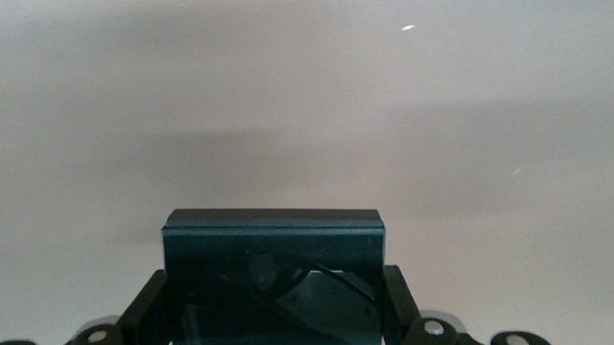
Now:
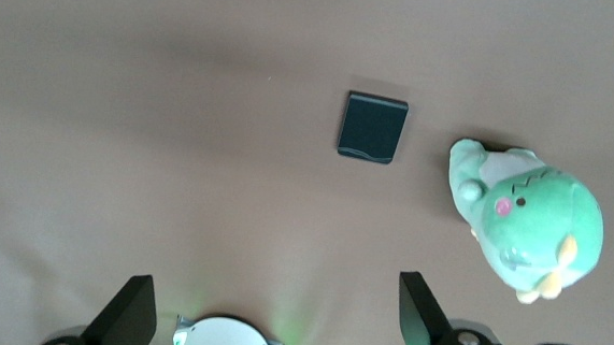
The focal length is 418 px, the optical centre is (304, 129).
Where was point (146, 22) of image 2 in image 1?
[298, 151]
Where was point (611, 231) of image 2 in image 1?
out of view
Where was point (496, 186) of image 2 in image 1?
out of view
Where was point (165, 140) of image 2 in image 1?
hidden
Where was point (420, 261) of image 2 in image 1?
out of view
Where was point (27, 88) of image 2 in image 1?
[124, 307]
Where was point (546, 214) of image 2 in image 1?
out of view
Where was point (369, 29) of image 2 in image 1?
out of view
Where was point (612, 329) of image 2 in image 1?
out of view
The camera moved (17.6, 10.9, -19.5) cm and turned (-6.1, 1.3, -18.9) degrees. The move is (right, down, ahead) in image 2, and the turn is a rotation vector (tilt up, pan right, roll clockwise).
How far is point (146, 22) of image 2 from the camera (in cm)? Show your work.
Match in image 1: (298, 151)
Lens distortion: small
Corrected for the turn = (298, 151) rotated by (6.1, -1.3, 18.9) degrees = (289, 103)
Shift in x = 289 − 146 = 143 px
Pixels from centre = 289 − 304 = -15 px
Depth = (focal length × move right − pixels from centre × move ahead) ÷ shift = (418 × 17.6 − (-15) × (-19.5)) ÷ 143 = (7356.8 − 292.5) ÷ 143 = 7064.3 ÷ 143 = 49.4 cm
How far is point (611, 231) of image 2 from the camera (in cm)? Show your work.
Match in image 1: out of view, so can't triangulate
Depth ≈ 54.9 cm
